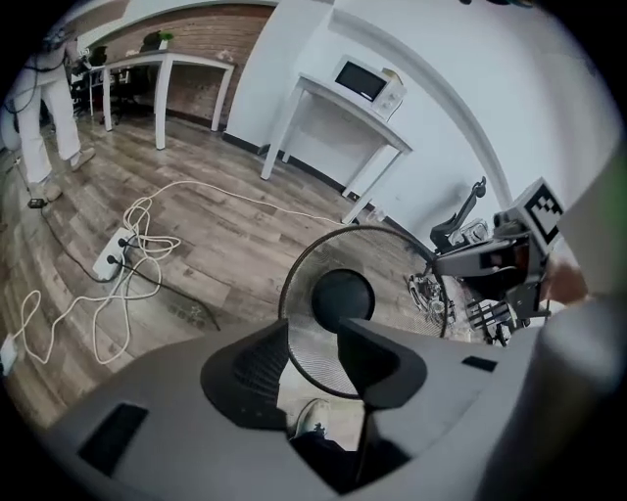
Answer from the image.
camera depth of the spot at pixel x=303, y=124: 113.7 centimeters.
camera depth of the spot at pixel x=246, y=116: 98.8 centimeters.
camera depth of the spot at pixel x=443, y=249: 125.3 centimeters.
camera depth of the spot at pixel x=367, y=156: 125.3 centimeters.
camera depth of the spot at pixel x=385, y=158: 122.3 centimeters.
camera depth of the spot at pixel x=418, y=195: 140.5 centimeters.
